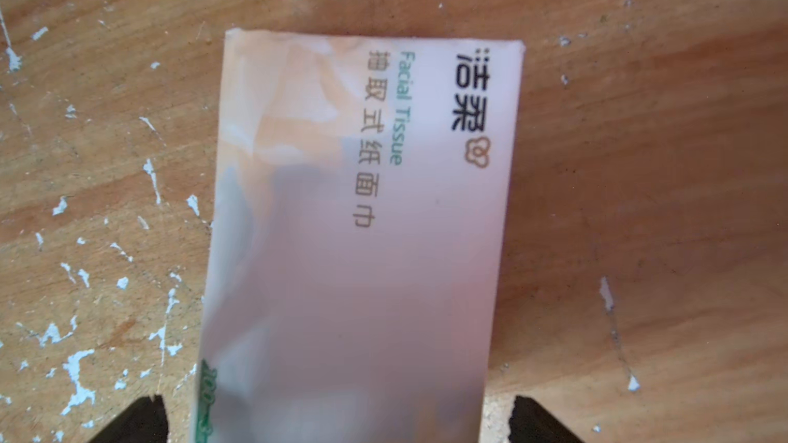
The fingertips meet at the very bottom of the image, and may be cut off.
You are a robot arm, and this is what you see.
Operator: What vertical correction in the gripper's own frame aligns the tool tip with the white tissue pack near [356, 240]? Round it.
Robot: The gripper's vertical error to the white tissue pack near [356, 240], expressed in its own frame, is 4 cm up.
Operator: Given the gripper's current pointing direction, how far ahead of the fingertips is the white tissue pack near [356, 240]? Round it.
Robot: In the pointing direction, the distance still to close between the jaws and the white tissue pack near [356, 240] is 2 cm.
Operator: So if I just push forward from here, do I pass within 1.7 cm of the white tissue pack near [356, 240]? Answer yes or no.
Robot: No
